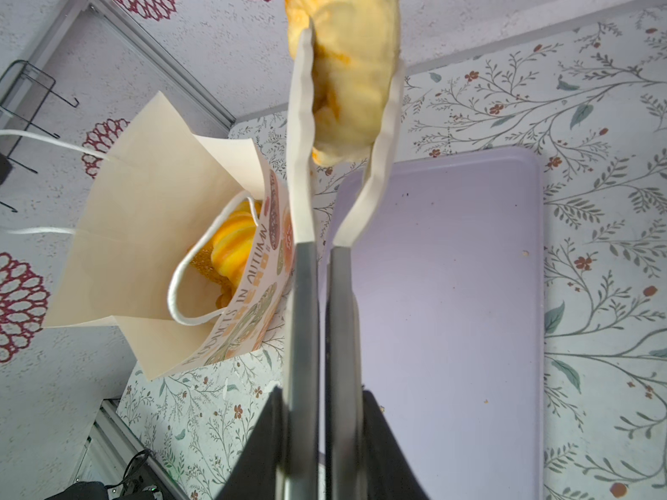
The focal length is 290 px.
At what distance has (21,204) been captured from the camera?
50.6 cm

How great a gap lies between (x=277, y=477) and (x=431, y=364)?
0.960ft

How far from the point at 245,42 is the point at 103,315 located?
1.853 ft

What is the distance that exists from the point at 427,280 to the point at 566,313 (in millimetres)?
131

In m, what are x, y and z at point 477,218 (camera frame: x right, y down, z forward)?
(0.171, -0.036, 0.348)

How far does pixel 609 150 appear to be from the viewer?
0.31m

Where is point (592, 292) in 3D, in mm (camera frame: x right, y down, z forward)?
(241, 37, 277)

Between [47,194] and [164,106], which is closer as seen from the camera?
[164,106]

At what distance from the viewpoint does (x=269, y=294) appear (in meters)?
0.32

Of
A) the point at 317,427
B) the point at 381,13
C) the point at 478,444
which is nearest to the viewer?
the point at 317,427

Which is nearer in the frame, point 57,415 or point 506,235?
point 506,235

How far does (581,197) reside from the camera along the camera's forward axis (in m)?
0.31

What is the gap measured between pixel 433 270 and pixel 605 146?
21.2 cm

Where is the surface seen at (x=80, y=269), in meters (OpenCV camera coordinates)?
(-0.213, 0.015, 0.232)

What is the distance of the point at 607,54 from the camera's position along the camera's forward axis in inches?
13.47

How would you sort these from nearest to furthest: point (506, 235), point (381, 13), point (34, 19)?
point (381, 13), point (506, 235), point (34, 19)

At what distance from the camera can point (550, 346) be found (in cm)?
27.8

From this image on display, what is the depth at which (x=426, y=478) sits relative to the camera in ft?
0.95

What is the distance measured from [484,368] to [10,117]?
2.605 feet

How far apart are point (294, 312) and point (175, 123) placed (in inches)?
9.87

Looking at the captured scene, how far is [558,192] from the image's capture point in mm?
319

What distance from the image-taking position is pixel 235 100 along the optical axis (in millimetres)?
749
